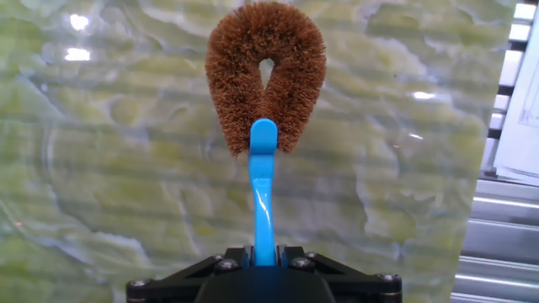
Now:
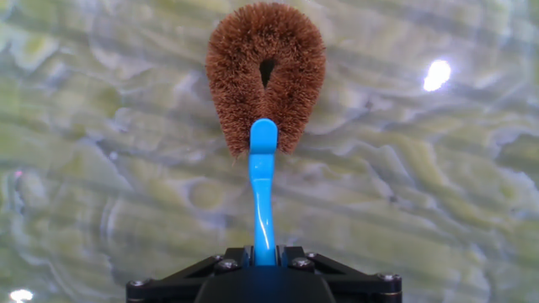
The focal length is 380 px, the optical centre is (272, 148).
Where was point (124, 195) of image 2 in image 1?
[57, 123]
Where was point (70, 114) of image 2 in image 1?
[5, 57]
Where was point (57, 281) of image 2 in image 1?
[11, 218]
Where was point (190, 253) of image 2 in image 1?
[123, 170]
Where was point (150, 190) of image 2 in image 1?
[79, 114]
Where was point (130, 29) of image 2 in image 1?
out of view
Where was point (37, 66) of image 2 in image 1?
out of view
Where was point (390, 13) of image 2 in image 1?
out of view
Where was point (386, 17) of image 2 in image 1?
out of view
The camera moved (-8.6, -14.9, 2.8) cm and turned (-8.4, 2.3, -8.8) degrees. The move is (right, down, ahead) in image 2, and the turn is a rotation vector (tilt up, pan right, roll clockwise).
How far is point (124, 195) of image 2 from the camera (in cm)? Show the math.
Same point in image 1: (57, 123)
Lens distortion: small
With the camera's turn undone = (57, 123) rotated by (8.4, -2.3, 8.8) degrees = (41, 29)
Parallax in y = 29 - 195 = -166 px
Pixels from centre = 29 - 148 = -119 px
Depth = (focal length * move down - pixels from centre * move ahead) / parallax = (380 * (-14.9) - (-119) * 2.8) / (-166) = (-5662 - (-333.2)) / (-166) = -5328.8 / (-166) = 32.1 cm
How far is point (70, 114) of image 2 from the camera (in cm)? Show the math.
Same point in image 1: (5, 57)
Lens distortion: small
With the camera's turn undone = (5, 57) rotated by (8.4, -2.3, 8.8) degrees = (-11, -54)
Parallax in y = -54 - 114 = -168 px
Pixels from centre = -54 - 148 = -202 px
Depth = (focal length * move down - pixels from centre * move ahead) / parallax = (380 * (-14.9) - (-202) * 2.8) / (-168) = (-5662 - (-565.6)) / (-168) = -5096.4 / (-168) = 30.3 cm
